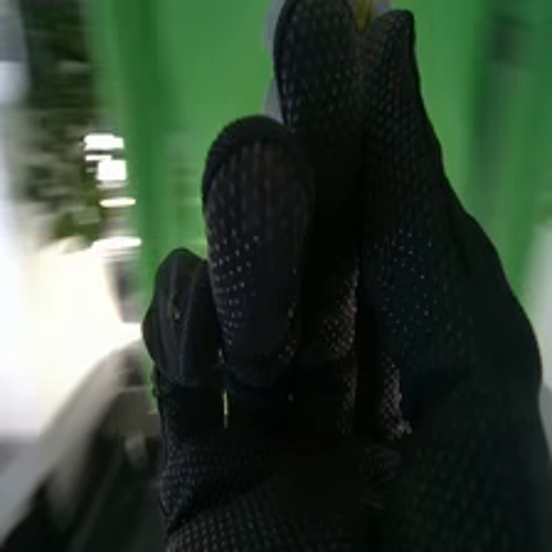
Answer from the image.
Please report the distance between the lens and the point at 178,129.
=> About 1194 mm.
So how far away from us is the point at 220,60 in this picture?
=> About 1126 mm.
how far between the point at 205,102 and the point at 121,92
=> About 347 mm.
